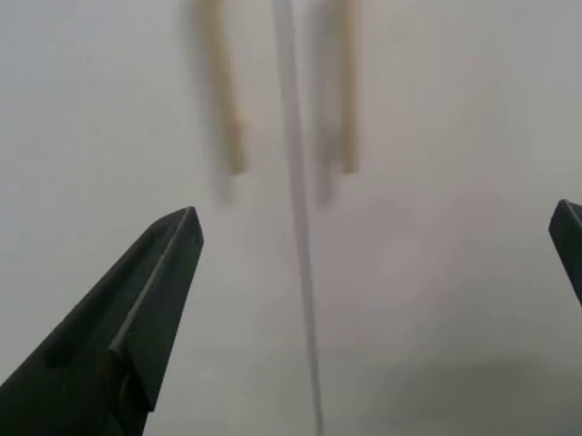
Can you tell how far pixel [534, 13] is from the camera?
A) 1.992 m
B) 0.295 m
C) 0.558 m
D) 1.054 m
B
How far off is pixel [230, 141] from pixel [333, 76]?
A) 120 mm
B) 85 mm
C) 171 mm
B
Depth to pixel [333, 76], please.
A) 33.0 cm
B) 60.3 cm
A
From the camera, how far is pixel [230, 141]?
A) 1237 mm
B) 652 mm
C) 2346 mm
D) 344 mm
D
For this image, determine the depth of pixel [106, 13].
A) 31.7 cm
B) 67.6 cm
A
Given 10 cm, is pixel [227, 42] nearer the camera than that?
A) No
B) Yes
A
